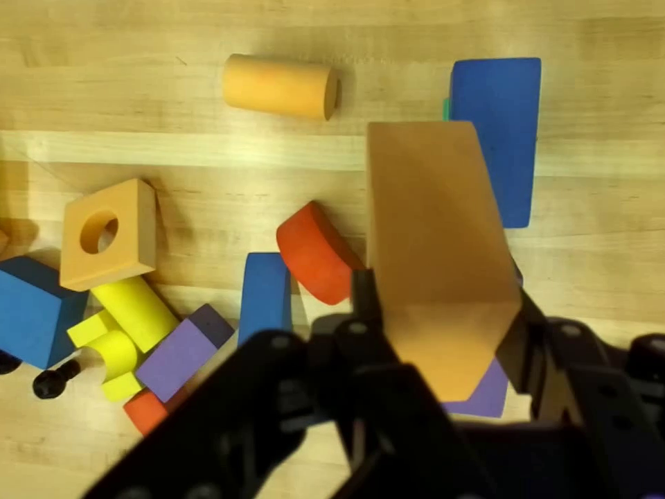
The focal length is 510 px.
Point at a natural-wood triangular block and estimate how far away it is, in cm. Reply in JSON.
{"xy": [436, 214], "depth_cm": 14.8}
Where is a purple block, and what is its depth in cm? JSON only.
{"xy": [488, 398], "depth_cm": 25.2}
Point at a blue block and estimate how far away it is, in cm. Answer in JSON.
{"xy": [504, 124], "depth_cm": 22.2}
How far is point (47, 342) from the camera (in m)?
0.442
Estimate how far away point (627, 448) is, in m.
0.079
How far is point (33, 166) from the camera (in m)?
0.446
